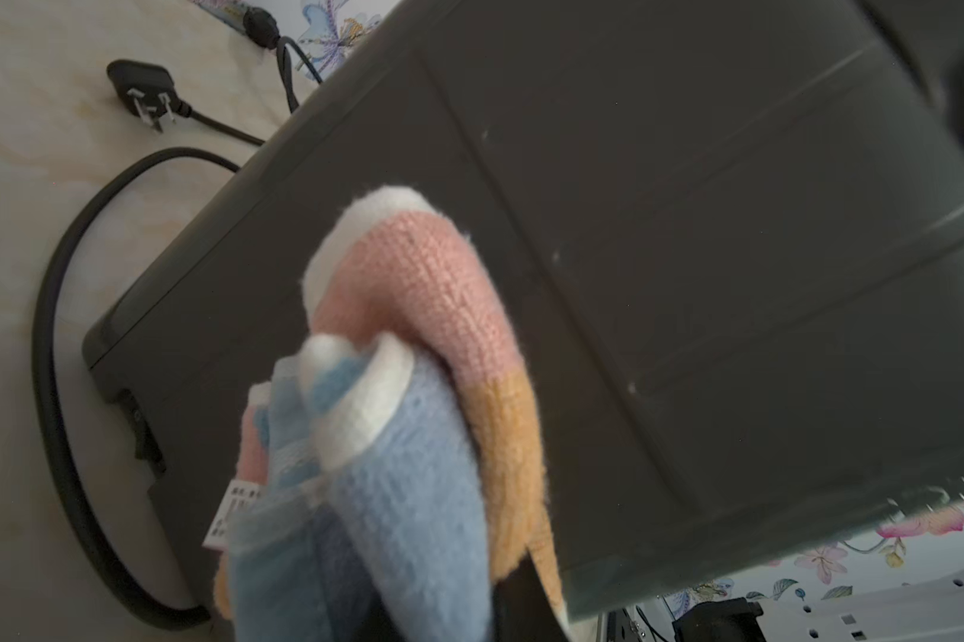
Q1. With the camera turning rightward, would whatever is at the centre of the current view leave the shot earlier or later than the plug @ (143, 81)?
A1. later

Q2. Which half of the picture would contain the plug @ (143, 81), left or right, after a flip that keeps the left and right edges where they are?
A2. left

